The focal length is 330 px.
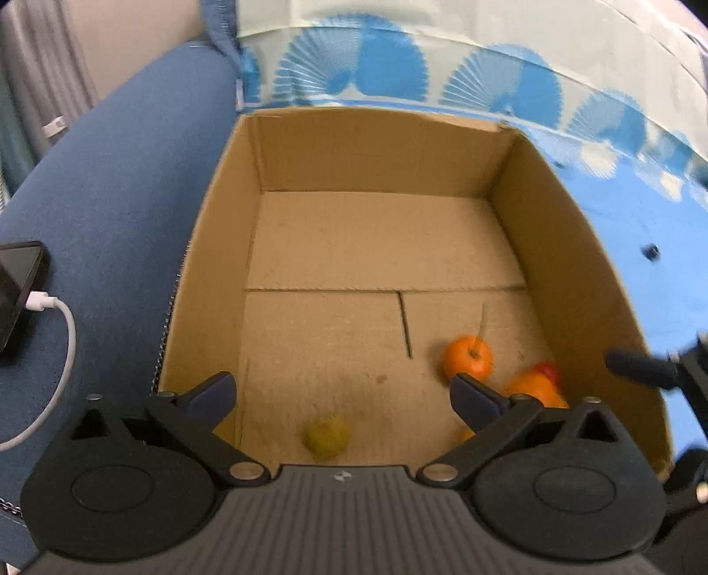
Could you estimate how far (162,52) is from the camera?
0.528 m

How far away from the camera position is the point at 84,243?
16.5 centimetres

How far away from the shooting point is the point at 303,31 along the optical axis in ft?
1.269

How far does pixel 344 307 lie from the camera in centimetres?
27.3

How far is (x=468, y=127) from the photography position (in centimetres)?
27.8

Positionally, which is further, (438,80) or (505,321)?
(438,80)

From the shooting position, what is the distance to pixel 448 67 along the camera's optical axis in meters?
0.446

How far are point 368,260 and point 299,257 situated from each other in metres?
0.063

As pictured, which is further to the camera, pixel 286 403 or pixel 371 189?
pixel 371 189

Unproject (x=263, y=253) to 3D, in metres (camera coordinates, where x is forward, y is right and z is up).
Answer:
(0.296, -0.076, 0.039)

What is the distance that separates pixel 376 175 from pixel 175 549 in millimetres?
347

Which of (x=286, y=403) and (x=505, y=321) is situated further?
(x=505, y=321)

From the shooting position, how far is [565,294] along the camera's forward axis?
23.3 cm

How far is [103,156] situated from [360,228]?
0.256 m

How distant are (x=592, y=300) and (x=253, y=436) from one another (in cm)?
27.0

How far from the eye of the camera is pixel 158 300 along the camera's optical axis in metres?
0.230

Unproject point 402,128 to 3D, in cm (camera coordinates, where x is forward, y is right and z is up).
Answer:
(28.5, 5.5, 16.2)

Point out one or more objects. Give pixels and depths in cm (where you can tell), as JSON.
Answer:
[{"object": "stemmed orange", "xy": [468, 357], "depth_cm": 21.7}, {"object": "white charging cable", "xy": [71, 344]}, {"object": "phone", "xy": [16, 297]}, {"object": "cardboard box", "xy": [221, 248], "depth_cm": 21.8}, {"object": "yellow-green fruit", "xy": [326, 438], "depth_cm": 19.3}]
